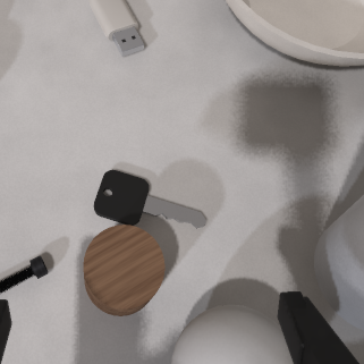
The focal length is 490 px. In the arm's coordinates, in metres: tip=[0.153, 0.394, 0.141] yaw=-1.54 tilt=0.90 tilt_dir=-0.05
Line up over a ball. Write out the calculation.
Ball: pixel (233, 351)
Where the gripper would land if lowered vertically: (127, 327)
Error right in the picture: about 0.029 m
Error up in the picture: about -0.010 m
Picture right, in the arm's axes = (cos(yaw), sin(yaw)) = (cos(-1.54), sin(-1.54)) = (0.031, -1.000)
Picture up, in the arm's axes = (-sin(yaw), cos(yaw)) = (1.000, 0.031)
Move = error right * picture right + error up * picture up = 0.029 * (0.031, -1.000) + (-0.010) * (1.000, 0.031) = (-0.009, -0.029) m
Target = tip + move = (0.153, 0.394) + (-0.009, -0.029) = (0.144, 0.365) m
Length of the move = sqrt((-0.009)^2 + (-0.029)^2) = 0.030 m
Lined up to begin with (within 0.02 m)? 0.030 >= 0.02, so no
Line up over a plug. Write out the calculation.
Plug: pixel (116, 19)
Where the gripper would land if lowered vertically: (127, 327)
Error right in the picture: about -0.004 m
Error up in the picture: about 0.140 m
Picture right, in the arm's axes = (cos(yaw), sin(yaw)) = (cos(-1.54), sin(-1.54)) = (0.031, -1.000)
Picture up, in the arm's axes = (-sin(yaw), cos(yaw)) = (1.000, 0.031)
Move = error right * picture right + error up * picture up = -0.004 * (0.031, -1.000) + 0.140 * (1.000, 0.031) = (0.140, 0.008) m
Target = tip + move = (0.153, 0.394) + (0.140, 0.008) = (0.293, 0.402) m
Length of the move = sqrt(0.140^2 + 0.008^2) = 0.140 m
Lined up to begin with (within 0.02 m)? 0.140 >= 0.02, so no
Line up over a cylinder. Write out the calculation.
Cylinder: pixel (122, 270)
Where the gripper would land if lowered vertically: (127, 327)
Error right in the picture: about -0.002 m
Error up in the picture: about 0.017 m
Picture right, in the arm's axes = (cos(yaw), sin(yaw)) = (cos(-1.54), sin(-1.54)) = (0.031, -1.000)
Picture up, in the arm's axes = (-sin(yaw), cos(yaw)) = (1.000, 0.031)
Move = error right * picture right + error up * picture up = -0.002 * (0.031, -1.000) + 0.017 * (1.000, 0.031) = (0.017, 0.003) m
Target = tip + move = (0.153, 0.394) + (0.017, 0.003) = (0.170, 0.397) m
Length of the move = sqrt(0.017^2 + 0.003^2) = 0.017 m
Lined up to begin with (within 0.02 m)? 0.017 < 0.02, so yes
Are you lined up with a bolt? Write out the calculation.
Bolt: pixel (2, 286)
Where the gripper would land if lowered vertically: (127, 327)
Error right in the picture: about -0.048 m
Error up in the picture: about 0.014 m
Picture right, in the arm's axes = (cos(yaw), sin(yaw)) = (cos(-1.54), sin(-1.54)) = (0.031, -1.000)
Picture up, in the arm's axes = (-sin(yaw), cos(yaw)) = (1.000, 0.031)
Move = error right * picture right + error up * picture up = -0.048 * (0.031, -1.000) + 0.014 * (1.000, 0.031) = (0.013, 0.048) m
Target = tip + move = (0.153, 0.394) + (0.013, 0.048) = (0.166, 0.442) m
Length of the move = sqrt(0.013^2 + 0.048^2) = 0.050 m
Lined up (within 0.02 m)? 0.050 >= 0.02, so no
